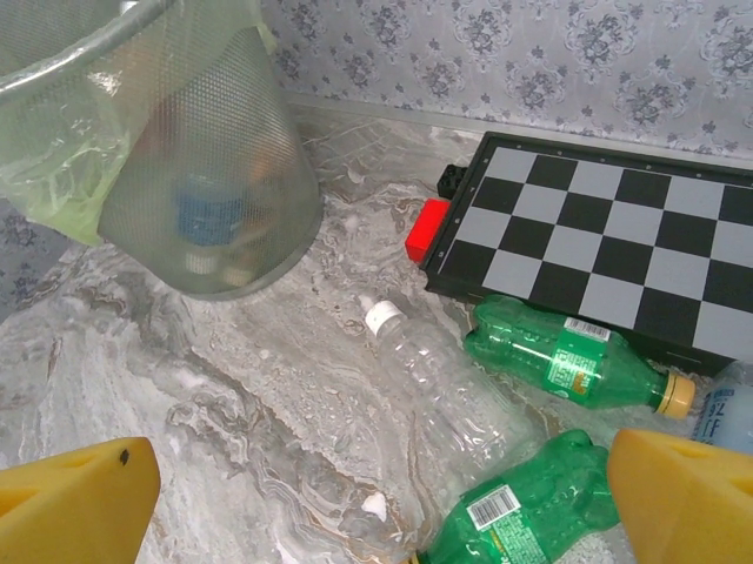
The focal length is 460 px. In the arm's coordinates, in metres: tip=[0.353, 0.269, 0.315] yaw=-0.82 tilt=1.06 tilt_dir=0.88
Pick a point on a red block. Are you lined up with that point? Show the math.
Red block: at (426, 230)
Where the gripper would land, going straight down: (471, 548)
Gap right in the picture ≈ -0.010 m
Gap up in the picture ≈ 0.271 m
Picture right, in the arm's axes = (cos(yaw), sin(yaw)) = (cos(-0.82), sin(-0.82)) = (0.682, -0.731)
Picture up, in the arm's axes = (-sin(yaw), cos(yaw)) = (0.731, 0.682)
Move = gap right * picture right + gap up * picture up = -0.010 * (0.682, -0.731) + 0.271 * (0.731, 0.682) = (0.191, 0.192) m
Target = tip + move = (0.353, 0.269) + (0.191, 0.192) = (0.544, 0.461) m
Distance to move = sqrt(0.191^2 + 0.192^2) = 0.271 m
Lined up (within 0.02 m)? 0.271 >= 0.02, so no
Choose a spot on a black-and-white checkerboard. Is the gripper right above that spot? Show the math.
Black-and-white checkerboard: at (612, 235)
Where the gripper would land, going straight down: (471, 548)
Gap right in the picture ≈ 0.147 m
Gap up in the picture ≈ 0.227 m
Picture right, in the arm's axes = (cos(yaw), sin(yaw)) = (cos(-0.82), sin(-0.82)) = (0.682, -0.731)
Picture up, in the arm's axes = (-sin(yaw), cos(yaw)) = (0.731, 0.682)
Move = gap right * picture right + gap up * picture up = 0.147 * (0.682, -0.731) + 0.227 * (0.731, 0.682) = (0.266, 0.047) m
Target = tip + move = (0.353, 0.269) + (0.266, 0.047) = (0.619, 0.316) m
Distance to move = sqrt(0.266^2 + 0.047^2) = 0.270 m
Lined up (within 0.02 m)? 0.270 >= 0.02, so no
